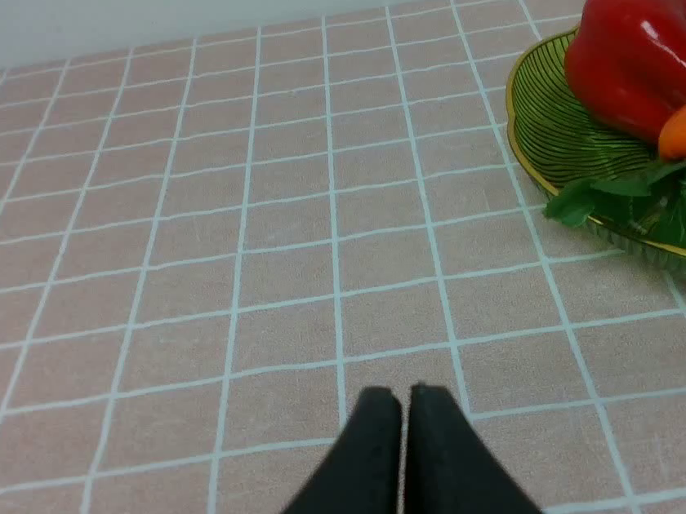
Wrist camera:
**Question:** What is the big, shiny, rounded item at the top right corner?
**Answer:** A red bell pepper

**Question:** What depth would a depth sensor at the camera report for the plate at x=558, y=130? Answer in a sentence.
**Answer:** In this image, the depth of the plate at x=558, y=130 is roughly 37.0 centimetres.

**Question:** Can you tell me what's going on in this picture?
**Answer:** A dark two-fingered gripper is over a brownish surface with a pale grid pattern, and a green dish holding a red pepper and other produce sits at the upper right.

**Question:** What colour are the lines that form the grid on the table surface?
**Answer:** Pale bluish white

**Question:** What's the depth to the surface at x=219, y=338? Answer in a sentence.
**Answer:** The surface at x=219, y=338 is at a depth of 31.7 centimetres.

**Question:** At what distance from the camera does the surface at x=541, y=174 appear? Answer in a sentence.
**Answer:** Seen from the camera, the surface at x=541, y=174 lies at a depth of 33.6 centimetres.

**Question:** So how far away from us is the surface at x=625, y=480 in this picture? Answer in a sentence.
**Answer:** From where the picture was taken, the surface at x=625, y=480 is about 24.2 centimetres away.

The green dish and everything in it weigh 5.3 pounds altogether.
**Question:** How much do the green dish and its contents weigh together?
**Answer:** Together they weigh 5.3 pounds.

